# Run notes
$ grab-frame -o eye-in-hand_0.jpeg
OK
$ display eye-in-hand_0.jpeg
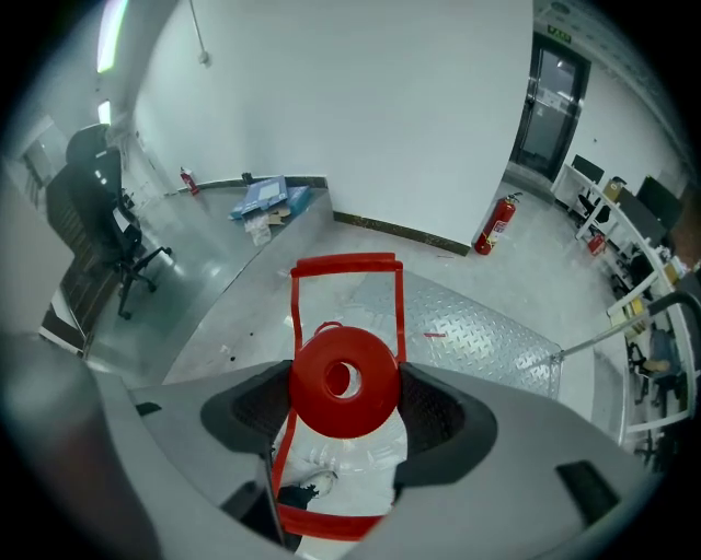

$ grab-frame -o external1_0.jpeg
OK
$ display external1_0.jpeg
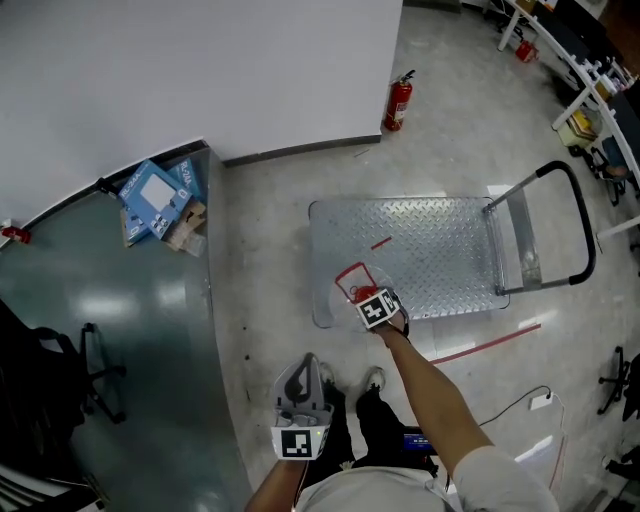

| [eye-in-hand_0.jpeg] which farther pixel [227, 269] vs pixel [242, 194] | pixel [242, 194] |
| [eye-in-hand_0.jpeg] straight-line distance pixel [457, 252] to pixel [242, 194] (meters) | 1.84 |
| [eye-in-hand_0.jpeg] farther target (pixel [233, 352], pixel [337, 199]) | pixel [337, 199] |
